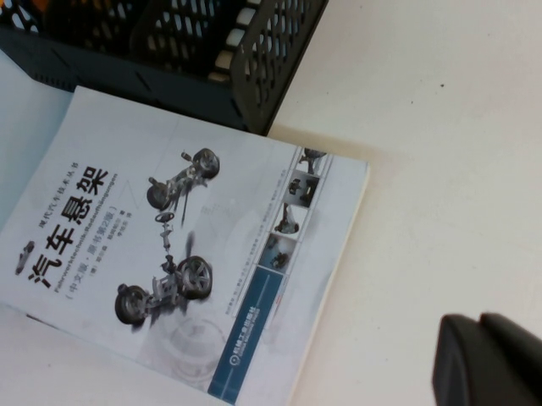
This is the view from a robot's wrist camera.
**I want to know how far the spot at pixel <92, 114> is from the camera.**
0.464 meters

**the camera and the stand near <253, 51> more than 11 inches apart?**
yes

